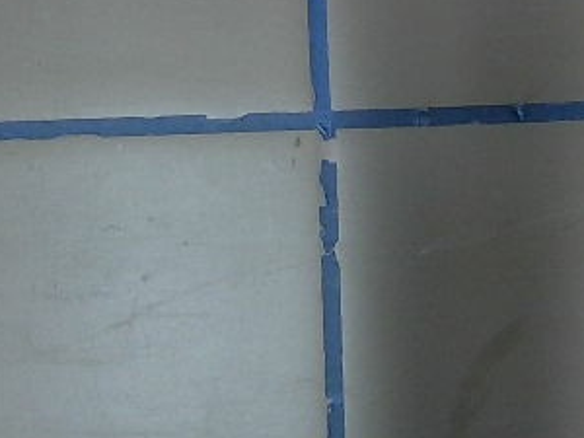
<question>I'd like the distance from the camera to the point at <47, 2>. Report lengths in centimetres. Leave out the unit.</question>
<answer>47.7</answer>
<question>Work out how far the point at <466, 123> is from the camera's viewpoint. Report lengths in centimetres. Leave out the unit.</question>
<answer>47.6</answer>
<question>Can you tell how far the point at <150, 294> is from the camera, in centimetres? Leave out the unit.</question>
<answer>50.5</answer>
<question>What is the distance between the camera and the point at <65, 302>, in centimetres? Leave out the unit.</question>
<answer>50.9</answer>
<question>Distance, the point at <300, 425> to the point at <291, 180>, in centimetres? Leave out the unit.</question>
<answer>13.9</answer>
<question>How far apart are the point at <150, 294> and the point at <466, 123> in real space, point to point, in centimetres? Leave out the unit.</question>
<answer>19.6</answer>
